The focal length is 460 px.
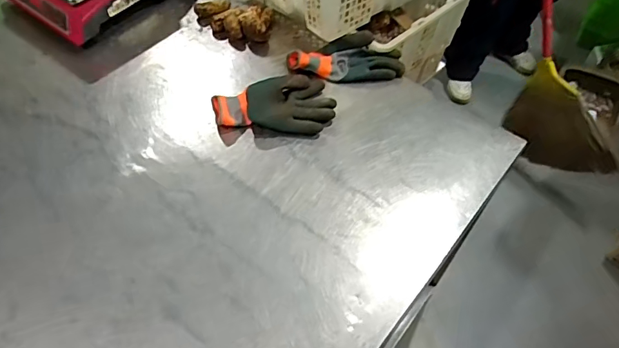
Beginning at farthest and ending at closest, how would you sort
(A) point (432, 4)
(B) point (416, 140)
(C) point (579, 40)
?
(C) point (579, 40) > (A) point (432, 4) > (B) point (416, 140)

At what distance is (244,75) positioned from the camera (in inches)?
32.90

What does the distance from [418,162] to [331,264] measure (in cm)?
22.1

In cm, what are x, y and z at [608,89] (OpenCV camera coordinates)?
(94.1, -26.7, 144.8)

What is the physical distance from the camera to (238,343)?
22.22 inches

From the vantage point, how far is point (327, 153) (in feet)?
2.423

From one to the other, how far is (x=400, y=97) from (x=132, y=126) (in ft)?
1.536

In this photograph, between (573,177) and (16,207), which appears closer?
(16,207)

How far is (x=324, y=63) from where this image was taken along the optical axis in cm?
82.0

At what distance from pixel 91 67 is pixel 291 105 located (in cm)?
39.7

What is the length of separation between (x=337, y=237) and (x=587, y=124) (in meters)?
0.920

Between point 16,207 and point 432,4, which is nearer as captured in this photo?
point 16,207

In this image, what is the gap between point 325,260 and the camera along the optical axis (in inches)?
25.13

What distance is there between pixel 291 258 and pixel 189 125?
0.303 metres

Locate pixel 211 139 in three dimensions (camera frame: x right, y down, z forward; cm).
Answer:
(-16.3, -5.7, 75.6)

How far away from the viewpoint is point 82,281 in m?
0.609

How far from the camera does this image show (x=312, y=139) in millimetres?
760

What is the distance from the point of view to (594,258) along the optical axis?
53.46 inches

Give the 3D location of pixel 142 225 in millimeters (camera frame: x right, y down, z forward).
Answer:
(-241, 75, 654)

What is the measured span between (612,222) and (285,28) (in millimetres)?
1067

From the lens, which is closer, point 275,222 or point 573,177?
point 275,222

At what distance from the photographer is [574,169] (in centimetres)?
132.6

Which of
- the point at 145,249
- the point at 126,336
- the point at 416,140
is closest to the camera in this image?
the point at 126,336
